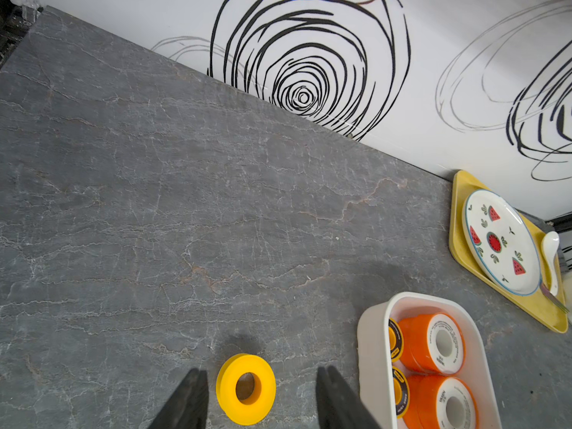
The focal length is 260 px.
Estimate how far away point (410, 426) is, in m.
0.321
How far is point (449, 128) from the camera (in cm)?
47.4
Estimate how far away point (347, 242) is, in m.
0.393
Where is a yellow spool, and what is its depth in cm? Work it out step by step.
Location: (247, 412)
Endpoints: (215, 389), (275, 389)
Apparent span = 275 - 215 = 60 px
Real span ≈ 6.1 cm
Distance from the camera = focal length · real span / apparent span = 260 · 6.1 / 60 = 26.4 cm
